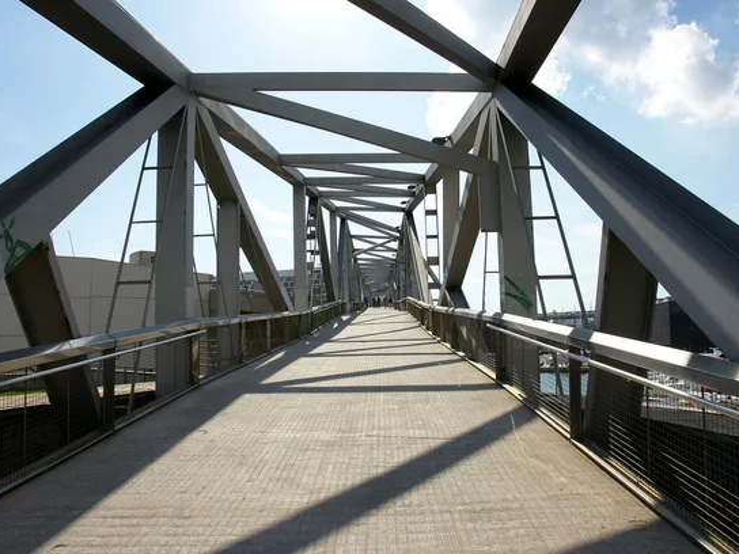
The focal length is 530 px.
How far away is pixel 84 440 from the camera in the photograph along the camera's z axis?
141 inches

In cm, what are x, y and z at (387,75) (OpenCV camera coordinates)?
(26, -285, 750)

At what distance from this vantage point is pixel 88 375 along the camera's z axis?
12.9ft

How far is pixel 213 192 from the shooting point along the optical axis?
9.51 m

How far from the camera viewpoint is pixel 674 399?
7.91ft

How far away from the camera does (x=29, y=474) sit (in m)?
2.94

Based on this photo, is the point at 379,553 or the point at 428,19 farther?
the point at 428,19

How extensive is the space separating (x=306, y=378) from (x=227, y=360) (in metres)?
1.58

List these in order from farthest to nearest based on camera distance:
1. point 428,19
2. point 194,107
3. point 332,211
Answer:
point 332,211 → point 194,107 → point 428,19

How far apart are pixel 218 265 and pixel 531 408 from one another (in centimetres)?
662

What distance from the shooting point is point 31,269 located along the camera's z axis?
438 cm

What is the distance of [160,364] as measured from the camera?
5.30m

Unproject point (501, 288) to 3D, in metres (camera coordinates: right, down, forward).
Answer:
(1.79, 0.16, 7.14)

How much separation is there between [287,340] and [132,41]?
6.50 meters

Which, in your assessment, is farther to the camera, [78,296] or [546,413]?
[78,296]

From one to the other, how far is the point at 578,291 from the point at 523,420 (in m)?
2.31

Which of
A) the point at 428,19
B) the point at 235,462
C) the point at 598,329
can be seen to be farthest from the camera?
the point at 428,19

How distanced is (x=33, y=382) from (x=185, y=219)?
3.86m

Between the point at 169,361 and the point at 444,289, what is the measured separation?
7.63 metres

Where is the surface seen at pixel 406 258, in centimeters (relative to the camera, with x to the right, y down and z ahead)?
(194, -95, 2744)

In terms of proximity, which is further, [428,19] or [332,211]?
[332,211]

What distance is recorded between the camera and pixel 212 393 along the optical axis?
5432 mm

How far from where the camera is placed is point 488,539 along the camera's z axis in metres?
2.12
